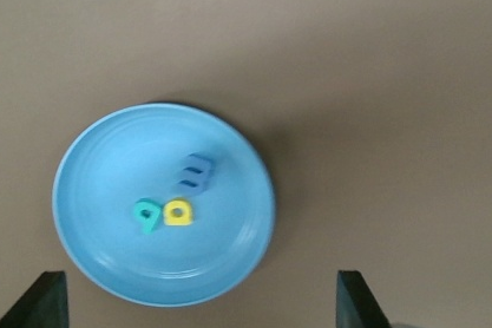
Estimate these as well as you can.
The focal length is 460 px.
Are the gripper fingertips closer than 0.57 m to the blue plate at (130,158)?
Yep.

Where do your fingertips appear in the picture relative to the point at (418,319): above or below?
Above.

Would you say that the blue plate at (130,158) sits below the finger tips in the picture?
Nope.

